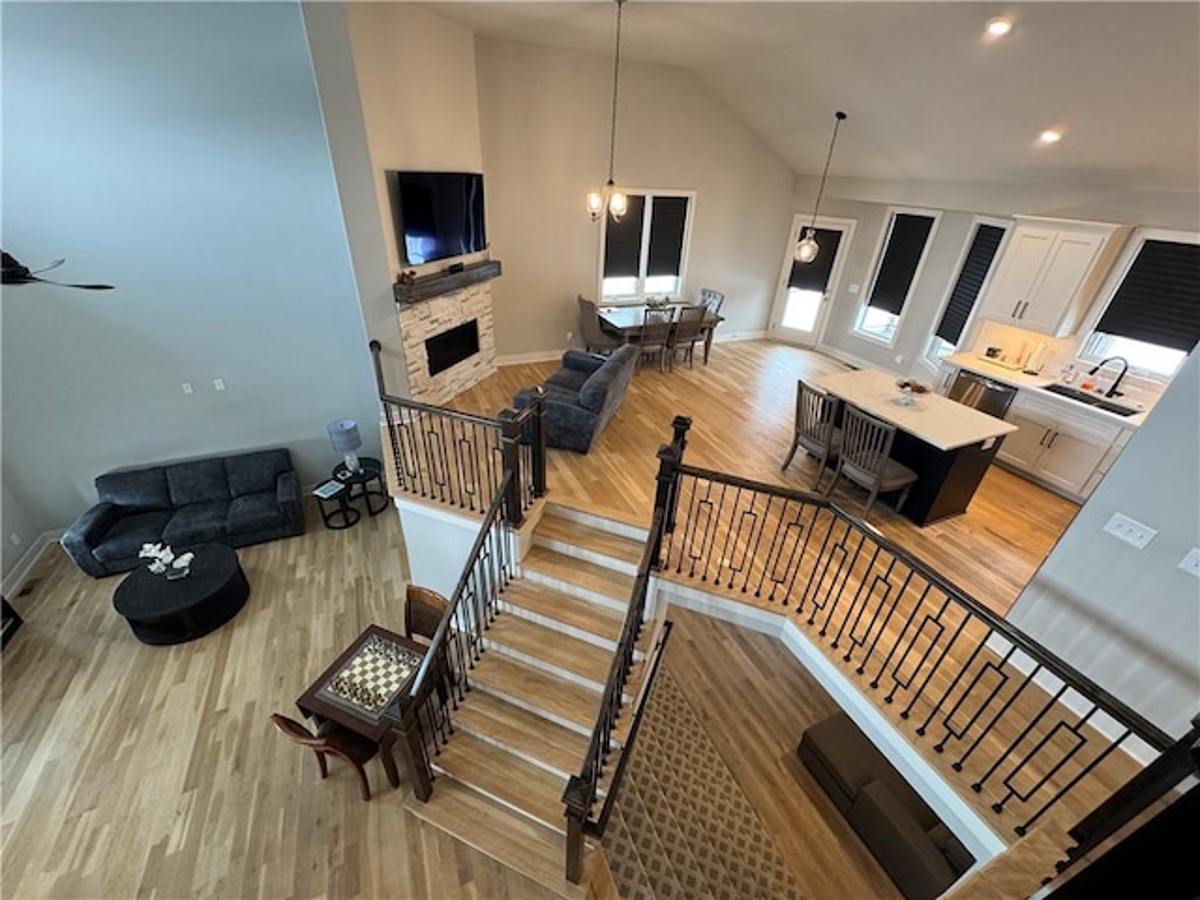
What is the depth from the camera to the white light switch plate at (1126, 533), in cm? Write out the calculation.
Edge pixels: (1108, 520), (1151, 541)
Physical size across the line of sight ~ 25.3 cm
Apparent size = sqrt((1151 - 1108)**2 + (541 - 520)**2) = 48 px
Focal length ~ 480 px
Depth = focal length * physical size / apparent size = 480 * 25.3 / 48 = 253.0 cm
